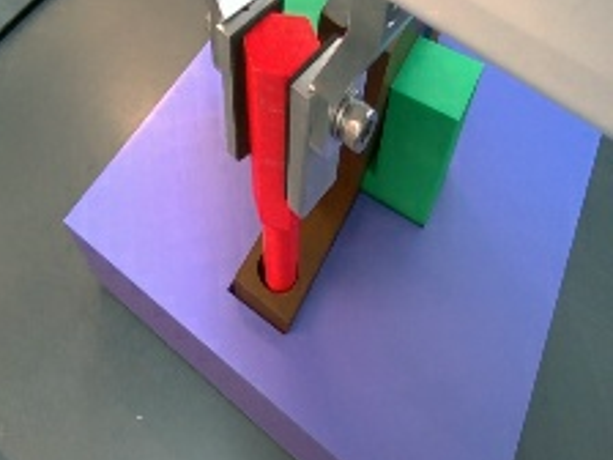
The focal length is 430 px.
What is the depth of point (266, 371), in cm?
19.1
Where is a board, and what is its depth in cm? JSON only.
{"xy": [450, 409], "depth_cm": 17.9}
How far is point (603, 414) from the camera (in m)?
0.224
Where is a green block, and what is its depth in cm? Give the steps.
Location: (422, 124)
Opposite edges: (385, 118), (455, 143)
Apparent size = √((455 − 385)² + (143 − 118)²) = 74 px
Actual size ≈ 3.0 cm
Distance = focal length × actual size / apparent size = 430 × 3.0 / 74 = 17.4 cm
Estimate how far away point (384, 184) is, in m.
0.215
